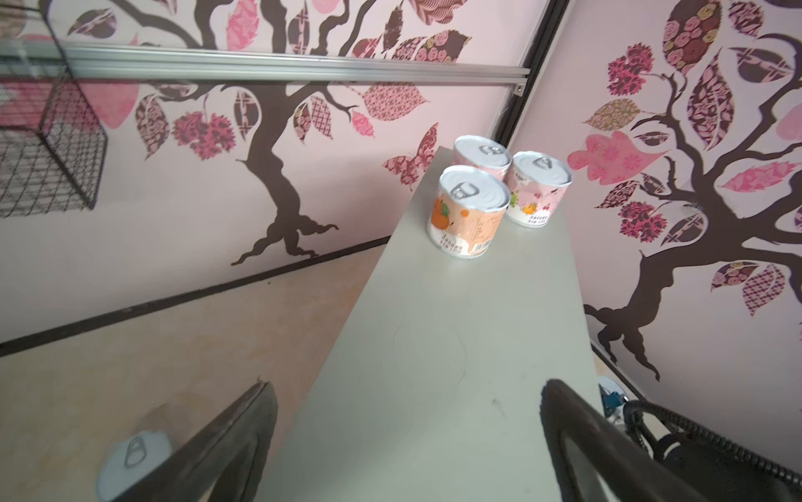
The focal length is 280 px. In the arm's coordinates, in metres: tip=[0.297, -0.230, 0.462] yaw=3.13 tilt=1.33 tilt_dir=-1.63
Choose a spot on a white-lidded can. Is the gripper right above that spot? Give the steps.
White-lidded can: at (477, 152)
Where the gripper would land: (373, 479)
Gap right in the picture ≈ 0.103 m
Gap up in the picture ≈ 0.293 m
Picture right, in the arm's axes = (cos(yaw), sin(yaw)) = (cos(3.13), sin(3.13)) = (-1.000, 0.012)
Picture up, in the arm's axes = (-sin(yaw), cos(yaw)) = (-0.012, -1.000)
Move = gap right × picture right + gap up × picture up = 0.103 × (-1.000, 0.012) + 0.293 × (-0.012, -1.000) = (-0.107, -0.292) m
Target = tip + move = (0.297, -0.230) + (-0.107, -0.292) = (0.190, -0.522) m
Distance to move = √((-0.107)² + (-0.292)²) = 0.311 m
Lined up (within 0.02 m)? 0.311 ≥ 0.02, so no
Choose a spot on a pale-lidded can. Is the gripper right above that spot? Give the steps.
Pale-lidded can: at (472, 201)
Where the gripper would land: (373, 479)
Gap right in the picture ≈ 0.077 m
Gap up in the picture ≈ 0.191 m
Picture right, in the arm's axes = (cos(yaw), sin(yaw)) = (cos(3.13), sin(3.13)) = (-1.000, 0.012)
Picture up, in the arm's axes = (-sin(yaw), cos(yaw)) = (-0.012, -1.000)
Move = gap right × picture right + gap up × picture up = 0.077 × (-1.000, 0.012) + 0.191 × (-0.012, -1.000) = (-0.079, -0.190) m
Target = tip + move = (0.297, -0.230) + (-0.079, -0.190) = (0.218, -0.420) m
Distance to move = √((-0.079)² + (-0.190)²) = 0.206 m
Lined up (within 0.02 m)? 0.206 ≥ 0.02, so no
